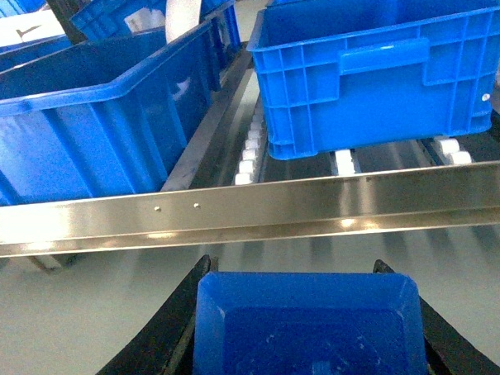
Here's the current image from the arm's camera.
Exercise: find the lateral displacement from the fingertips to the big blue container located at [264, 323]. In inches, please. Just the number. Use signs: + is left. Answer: +0.4
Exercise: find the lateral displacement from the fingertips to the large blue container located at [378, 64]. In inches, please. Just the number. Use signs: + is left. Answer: -4.8
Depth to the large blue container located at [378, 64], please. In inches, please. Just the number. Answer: 15.4
